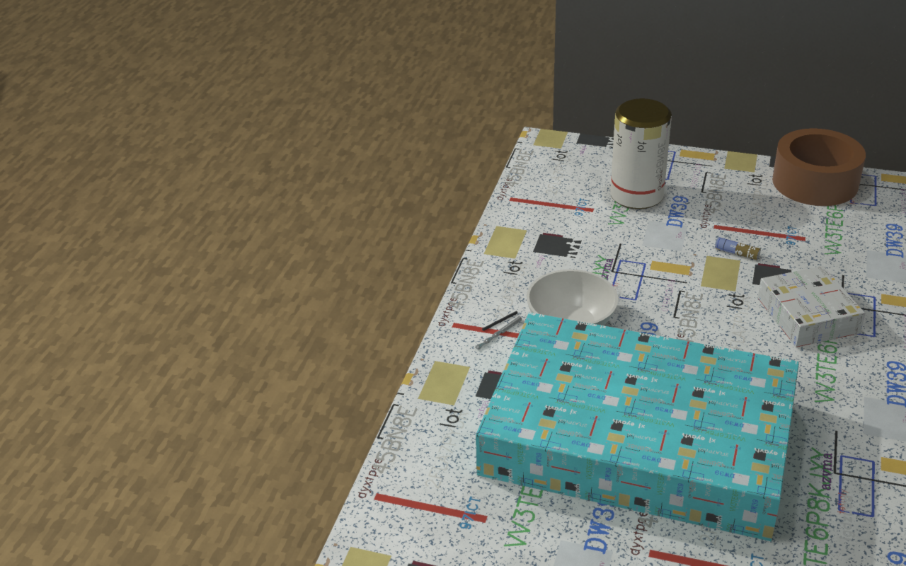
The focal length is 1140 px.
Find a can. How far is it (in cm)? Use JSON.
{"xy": [640, 153], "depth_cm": 134.3}
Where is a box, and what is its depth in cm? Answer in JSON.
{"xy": [810, 306], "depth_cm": 119.4}
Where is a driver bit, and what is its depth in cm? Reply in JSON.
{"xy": [500, 320], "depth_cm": 123.4}
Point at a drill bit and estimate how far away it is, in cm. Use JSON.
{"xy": [500, 332], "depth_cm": 121.7}
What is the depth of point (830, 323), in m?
1.179
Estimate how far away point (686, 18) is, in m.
1.659
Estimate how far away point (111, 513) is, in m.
2.248
